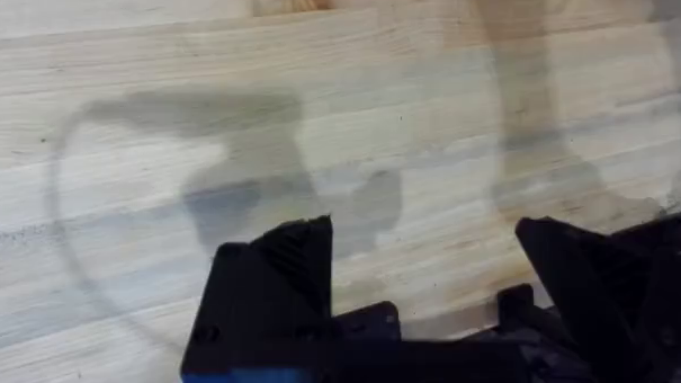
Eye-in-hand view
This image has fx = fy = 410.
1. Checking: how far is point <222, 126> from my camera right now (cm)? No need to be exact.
~35 cm
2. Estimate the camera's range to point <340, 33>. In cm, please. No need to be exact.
~37 cm
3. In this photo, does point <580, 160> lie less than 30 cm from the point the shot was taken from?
no
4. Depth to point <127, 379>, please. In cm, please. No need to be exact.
~35 cm
